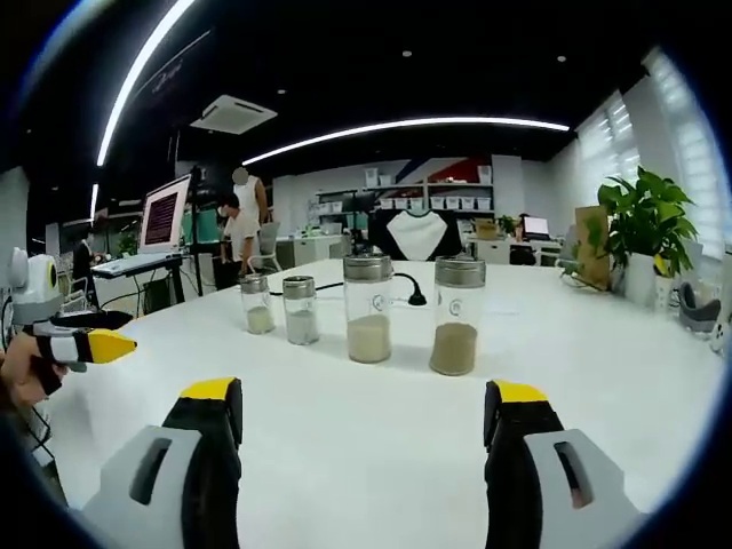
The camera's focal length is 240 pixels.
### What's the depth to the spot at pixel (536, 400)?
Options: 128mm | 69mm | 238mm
69mm

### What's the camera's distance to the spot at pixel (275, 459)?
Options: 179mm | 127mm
127mm

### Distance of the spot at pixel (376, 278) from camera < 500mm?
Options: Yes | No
Yes

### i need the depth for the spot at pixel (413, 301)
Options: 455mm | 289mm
455mm

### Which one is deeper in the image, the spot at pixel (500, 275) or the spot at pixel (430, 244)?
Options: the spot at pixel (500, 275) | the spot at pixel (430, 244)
the spot at pixel (430, 244)

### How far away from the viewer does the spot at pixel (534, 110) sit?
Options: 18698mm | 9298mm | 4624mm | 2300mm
2300mm

